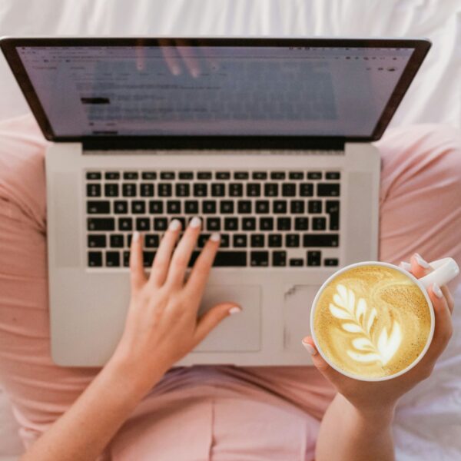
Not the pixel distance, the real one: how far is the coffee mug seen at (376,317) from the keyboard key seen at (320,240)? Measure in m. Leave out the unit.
0.234

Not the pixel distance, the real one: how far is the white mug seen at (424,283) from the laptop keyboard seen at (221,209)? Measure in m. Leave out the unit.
0.285

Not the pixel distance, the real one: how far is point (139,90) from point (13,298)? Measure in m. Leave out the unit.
0.261

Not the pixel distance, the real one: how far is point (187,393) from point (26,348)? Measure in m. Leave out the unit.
0.183

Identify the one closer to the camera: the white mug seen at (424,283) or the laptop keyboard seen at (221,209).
white mug

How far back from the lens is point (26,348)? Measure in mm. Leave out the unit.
984

